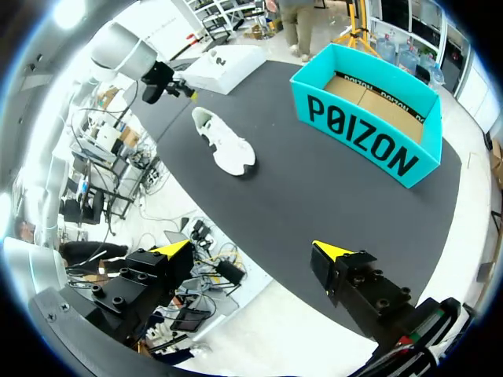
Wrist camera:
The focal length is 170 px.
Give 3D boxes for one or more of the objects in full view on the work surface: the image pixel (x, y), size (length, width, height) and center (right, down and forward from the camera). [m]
1. white sneaker: [232, 153]; [0.271, 0.100, 0.104]; [-0.093, -0.143, 0.493] m

